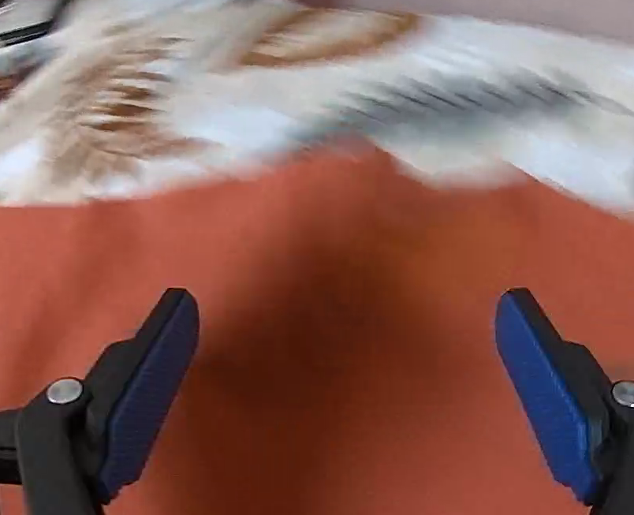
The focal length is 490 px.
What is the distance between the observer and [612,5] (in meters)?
0.30

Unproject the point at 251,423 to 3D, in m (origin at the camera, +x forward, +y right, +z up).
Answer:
(0.193, -0.027, -0.069)

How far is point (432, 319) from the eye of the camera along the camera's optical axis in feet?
0.67

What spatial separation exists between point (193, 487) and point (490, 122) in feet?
0.82

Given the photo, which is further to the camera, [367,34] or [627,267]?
[367,34]

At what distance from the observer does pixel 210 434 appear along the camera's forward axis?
19.1 cm

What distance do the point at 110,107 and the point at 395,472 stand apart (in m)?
0.31

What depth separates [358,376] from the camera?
0.20 m

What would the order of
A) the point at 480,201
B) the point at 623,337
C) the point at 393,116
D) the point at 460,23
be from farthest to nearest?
the point at 460,23
the point at 393,116
the point at 480,201
the point at 623,337

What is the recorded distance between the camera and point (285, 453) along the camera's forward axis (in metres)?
0.18

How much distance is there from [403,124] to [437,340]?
14.1 cm

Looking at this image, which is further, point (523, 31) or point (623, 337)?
point (523, 31)

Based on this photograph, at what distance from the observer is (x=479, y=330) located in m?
0.20

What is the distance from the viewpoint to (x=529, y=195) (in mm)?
222

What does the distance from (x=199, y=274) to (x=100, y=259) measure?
0.06 meters

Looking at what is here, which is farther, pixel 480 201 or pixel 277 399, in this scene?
pixel 480 201

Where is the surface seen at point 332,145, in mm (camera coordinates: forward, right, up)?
(280, 9, 66)

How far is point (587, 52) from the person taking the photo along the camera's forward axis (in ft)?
0.95

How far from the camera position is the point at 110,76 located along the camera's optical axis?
1.154ft

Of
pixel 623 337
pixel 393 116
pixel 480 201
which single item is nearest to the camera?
pixel 623 337

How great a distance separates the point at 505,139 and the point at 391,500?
202 mm

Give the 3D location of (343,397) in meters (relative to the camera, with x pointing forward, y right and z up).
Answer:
(0.193, 0.010, -0.058)

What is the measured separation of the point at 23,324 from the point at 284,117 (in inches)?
8.00
